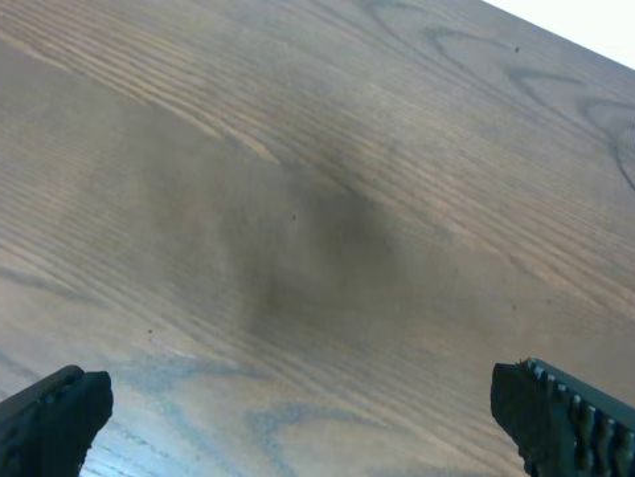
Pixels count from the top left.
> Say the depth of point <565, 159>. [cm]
48.6 centimetres
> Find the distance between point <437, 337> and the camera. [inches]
14.9 inches
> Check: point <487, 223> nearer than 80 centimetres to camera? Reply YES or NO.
YES
